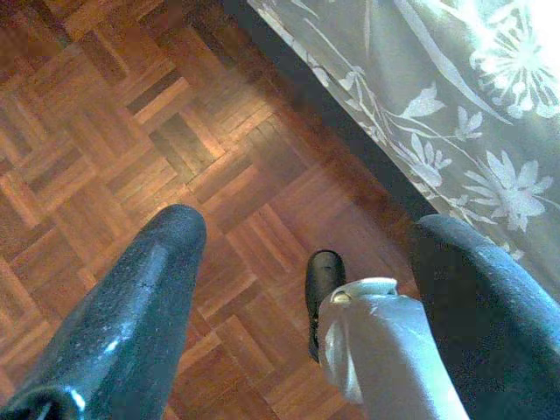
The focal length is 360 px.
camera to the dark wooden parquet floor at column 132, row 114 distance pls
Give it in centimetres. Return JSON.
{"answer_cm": 69.2}
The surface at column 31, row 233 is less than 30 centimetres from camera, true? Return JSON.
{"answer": false}
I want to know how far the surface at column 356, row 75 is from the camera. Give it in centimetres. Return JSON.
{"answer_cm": 38.9}
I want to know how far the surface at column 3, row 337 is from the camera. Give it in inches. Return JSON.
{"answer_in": 26.5}
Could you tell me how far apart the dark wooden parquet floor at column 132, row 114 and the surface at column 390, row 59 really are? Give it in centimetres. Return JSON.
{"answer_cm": 54.2}
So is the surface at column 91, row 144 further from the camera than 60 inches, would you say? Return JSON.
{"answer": false}
